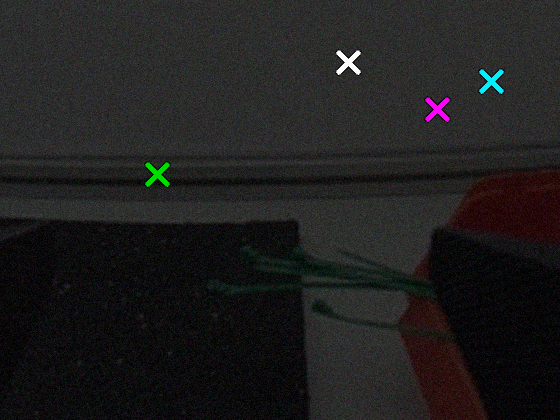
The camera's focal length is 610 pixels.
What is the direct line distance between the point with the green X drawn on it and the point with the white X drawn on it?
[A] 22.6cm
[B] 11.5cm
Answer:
A
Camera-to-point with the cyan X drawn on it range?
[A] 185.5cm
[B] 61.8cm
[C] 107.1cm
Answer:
B
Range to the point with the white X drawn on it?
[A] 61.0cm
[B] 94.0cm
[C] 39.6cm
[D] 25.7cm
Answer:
A
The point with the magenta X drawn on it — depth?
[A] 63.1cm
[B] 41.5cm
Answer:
A
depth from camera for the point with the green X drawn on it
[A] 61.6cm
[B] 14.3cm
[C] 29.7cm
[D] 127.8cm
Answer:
A
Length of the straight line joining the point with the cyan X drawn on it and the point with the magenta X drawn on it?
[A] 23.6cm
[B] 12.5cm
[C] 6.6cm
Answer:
C
